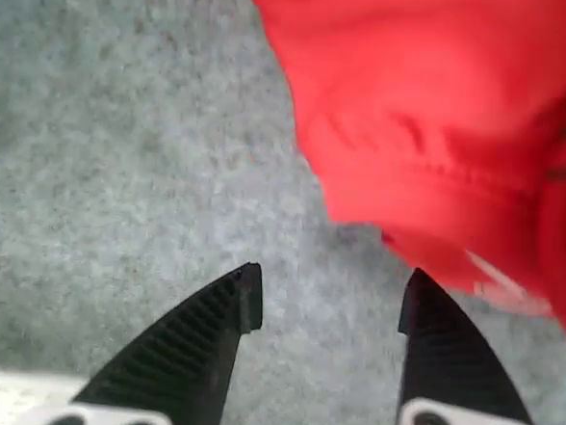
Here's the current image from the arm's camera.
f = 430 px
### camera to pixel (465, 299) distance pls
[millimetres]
166

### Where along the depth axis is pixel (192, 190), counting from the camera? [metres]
0.152

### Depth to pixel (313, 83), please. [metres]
0.130

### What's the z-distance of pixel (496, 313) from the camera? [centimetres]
16.8

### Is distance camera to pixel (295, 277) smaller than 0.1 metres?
No

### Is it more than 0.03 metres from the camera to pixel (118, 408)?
Yes

